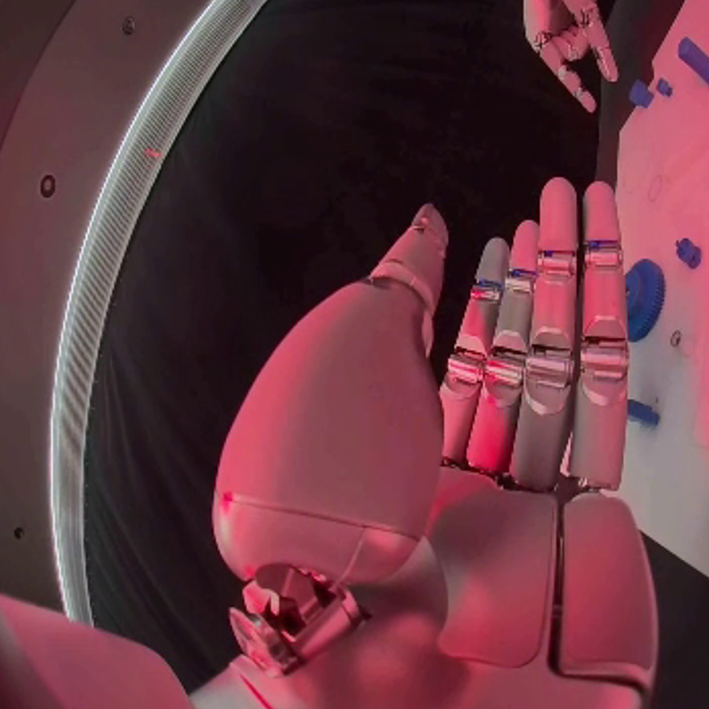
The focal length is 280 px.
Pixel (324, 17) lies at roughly 72.5 centimetres from the camera.
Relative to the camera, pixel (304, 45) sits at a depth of 74.0 centimetres.
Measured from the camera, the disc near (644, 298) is 13.6 centimetres away.
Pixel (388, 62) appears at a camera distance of 61.2 centimetres.
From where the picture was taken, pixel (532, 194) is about 47.5 centimetres away.
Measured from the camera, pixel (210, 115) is 88.4 centimetres away.
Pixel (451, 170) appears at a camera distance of 54.0 centimetres.
